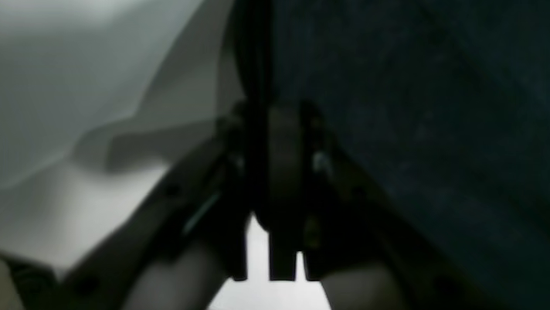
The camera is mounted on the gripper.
Which of these is closer to the viewer: the point at (510,154) or the point at (213,28)?
point at (213,28)
Which of these is closer to the viewer: the point at (65,107) or the point at (505,60)?
point at (65,107)
Which of these is closer to the viewer: the point at (60,197) or the point at (446,178)?
point at (60,197)
